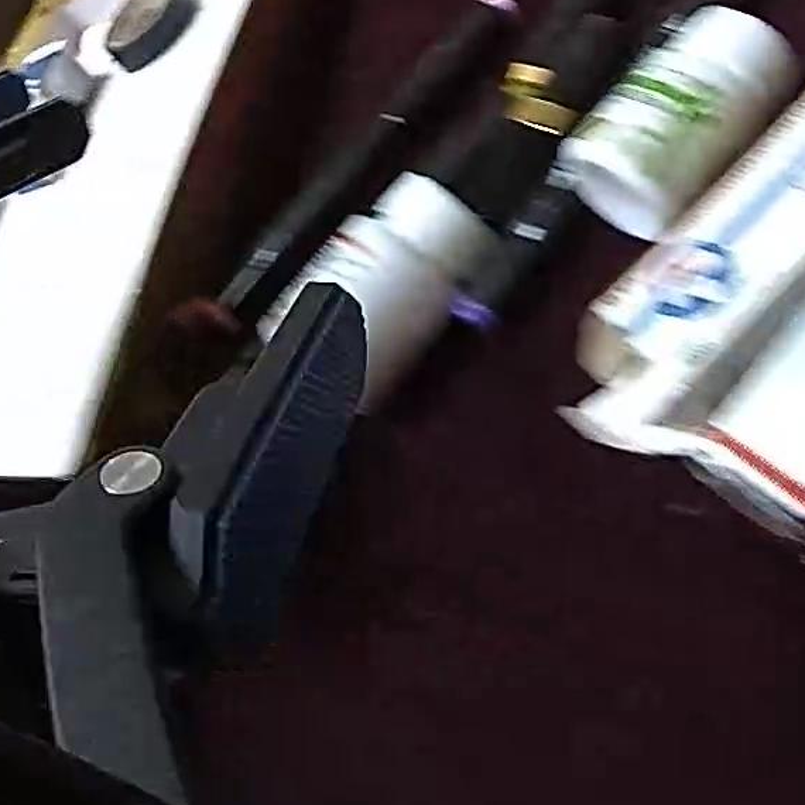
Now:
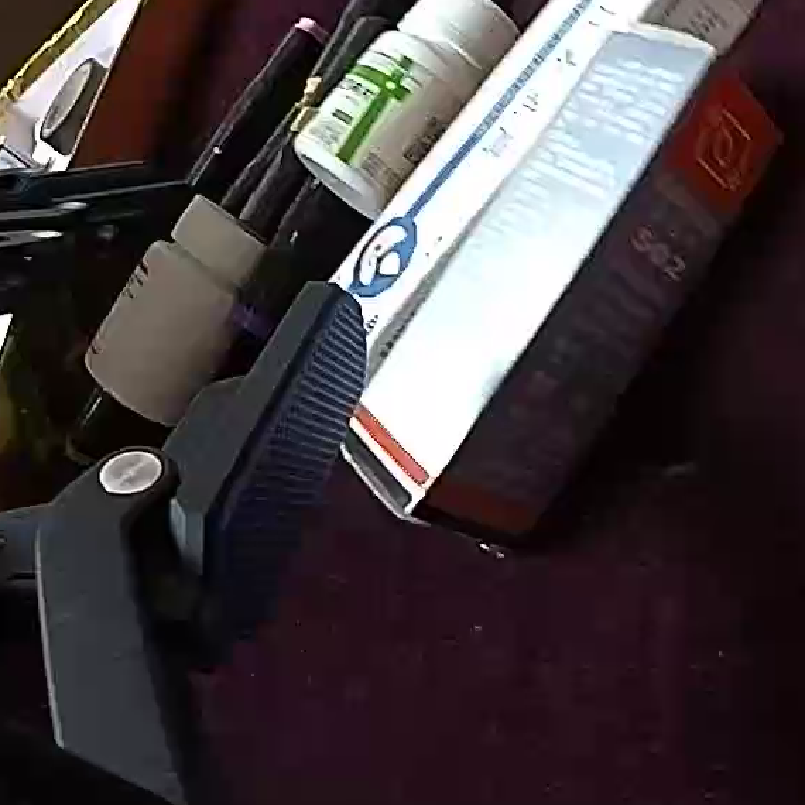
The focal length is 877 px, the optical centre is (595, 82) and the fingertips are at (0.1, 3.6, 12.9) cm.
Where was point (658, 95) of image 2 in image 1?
out of view
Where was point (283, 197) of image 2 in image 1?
[512, 187]
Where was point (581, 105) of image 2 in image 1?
out of view
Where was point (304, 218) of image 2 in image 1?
[551, 215]
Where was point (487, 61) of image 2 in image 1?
[779, 100]
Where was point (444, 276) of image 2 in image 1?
[797, 308]
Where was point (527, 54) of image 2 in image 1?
out of view
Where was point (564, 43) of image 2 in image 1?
out of view
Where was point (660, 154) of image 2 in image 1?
out of view
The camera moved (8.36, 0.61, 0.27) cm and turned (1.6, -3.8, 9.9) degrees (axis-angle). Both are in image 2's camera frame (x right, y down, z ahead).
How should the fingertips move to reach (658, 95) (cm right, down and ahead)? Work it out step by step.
In image 1: out of view, so can't triangulate
Depth by eye ≈ 14.8 cm
Right of the camera = (x − centre x) × depth / focal length = (658 − 595) × 14.8 / 877 = 1.1 cm
Down from the camera = (y − centre y) × depth / focal length = (95 − 82) × 14.8 / 877 = 0.2 cm
From the fingertips = (right, down, depth) − fingertips = (1.1, 0.2, 14.8) − (0.1, 3.6, 12.9) = (1.0, -3.4, 1.9) cm
If I closed now, would that point be between the fingertips? no
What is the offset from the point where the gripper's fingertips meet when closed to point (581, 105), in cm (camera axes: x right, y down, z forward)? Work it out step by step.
In image 1: out of view, so can't triangulate
Depth by eye ≈ 16.0 cm
Right of the camera = (x − centre x) × depth / focal length = (581 − 595) × 16.0 / 877 = -0.3 cm
Down from the camera = (y − centre y) × depth / focal length = (105 − 82) × 16.0 / 877 = 0.4 cm
From the fingertips = (right, down, depth) − fingertips = (-0.3, 0.4, 16.0) − (0.1, 3.6, 12.9) = (-0.4, -3.2, 3.1) cm
If I closed now, would that point be between the fingertips? no
